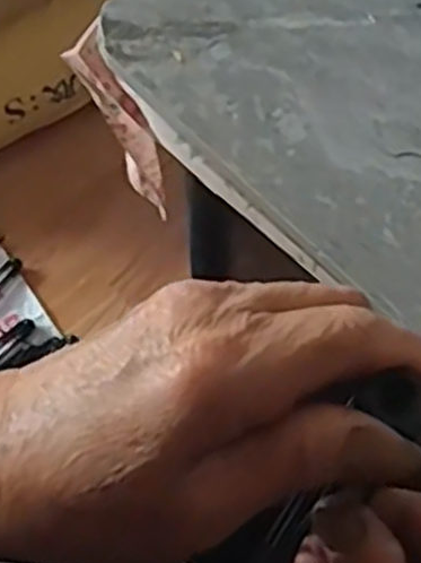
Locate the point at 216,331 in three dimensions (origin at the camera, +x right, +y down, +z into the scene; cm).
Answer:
(0.2, 1.2, 21.8)

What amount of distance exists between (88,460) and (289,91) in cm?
28.9

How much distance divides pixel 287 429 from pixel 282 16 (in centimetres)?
31.7

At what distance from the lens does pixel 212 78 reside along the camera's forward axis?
1.514ft

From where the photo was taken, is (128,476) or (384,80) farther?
(384,80)

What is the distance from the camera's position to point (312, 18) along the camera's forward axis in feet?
1.58

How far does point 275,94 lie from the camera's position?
45.7 centimetres

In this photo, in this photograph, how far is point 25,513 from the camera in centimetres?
22.1

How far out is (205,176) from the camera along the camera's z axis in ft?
1.48

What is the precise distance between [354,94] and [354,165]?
4.5 centimetres

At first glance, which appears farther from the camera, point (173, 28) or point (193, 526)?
point (173, 28)

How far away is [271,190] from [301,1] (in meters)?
0.13

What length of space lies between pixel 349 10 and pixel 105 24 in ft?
0.44

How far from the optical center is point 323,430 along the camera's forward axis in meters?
0.23

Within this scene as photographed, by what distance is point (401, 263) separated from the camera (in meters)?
0.41

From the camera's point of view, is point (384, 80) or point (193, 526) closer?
point (193, 526)

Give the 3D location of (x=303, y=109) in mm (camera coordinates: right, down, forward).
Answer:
(48, -89, 451)

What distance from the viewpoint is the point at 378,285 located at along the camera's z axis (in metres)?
0.41

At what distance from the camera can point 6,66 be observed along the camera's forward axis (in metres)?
1.29

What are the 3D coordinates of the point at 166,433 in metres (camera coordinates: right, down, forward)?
(-0.010, 0.036, 0.211)

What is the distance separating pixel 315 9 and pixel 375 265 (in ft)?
0.54
